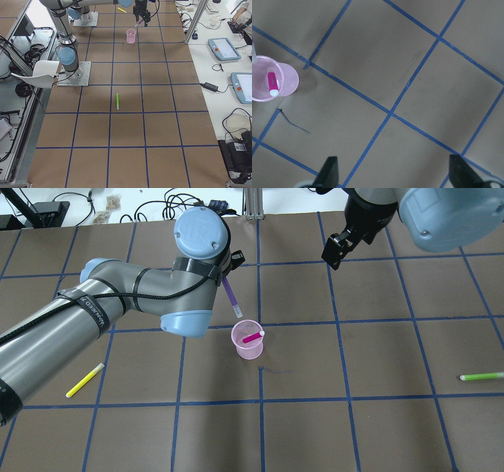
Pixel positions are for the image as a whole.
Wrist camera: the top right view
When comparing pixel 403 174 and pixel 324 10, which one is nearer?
pixel 324 10

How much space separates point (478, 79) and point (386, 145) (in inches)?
12.18

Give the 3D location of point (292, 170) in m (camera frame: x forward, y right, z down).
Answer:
(0.476, -0.225, 0.201)

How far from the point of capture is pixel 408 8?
47.2cm

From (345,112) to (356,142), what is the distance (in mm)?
87

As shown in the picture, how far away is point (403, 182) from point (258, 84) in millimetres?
444

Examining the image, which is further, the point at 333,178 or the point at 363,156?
the point at 363,156

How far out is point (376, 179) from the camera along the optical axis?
1.635 ft

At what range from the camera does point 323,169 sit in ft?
0.405

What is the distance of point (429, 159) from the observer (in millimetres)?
508

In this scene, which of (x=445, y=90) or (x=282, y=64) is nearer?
(x=282, y=64)

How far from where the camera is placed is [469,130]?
0.512m

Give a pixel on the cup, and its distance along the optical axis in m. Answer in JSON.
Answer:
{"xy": [287, 80], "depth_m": 0.387}

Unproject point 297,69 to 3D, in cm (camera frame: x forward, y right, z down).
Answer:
(45.9, -20.5, -6.3)

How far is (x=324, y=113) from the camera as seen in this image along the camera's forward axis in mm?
473

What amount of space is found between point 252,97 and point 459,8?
534 mm

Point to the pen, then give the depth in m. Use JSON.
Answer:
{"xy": [271, 81], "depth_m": 0.372}

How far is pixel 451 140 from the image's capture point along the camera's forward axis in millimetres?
509

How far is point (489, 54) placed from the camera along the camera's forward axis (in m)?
0.501
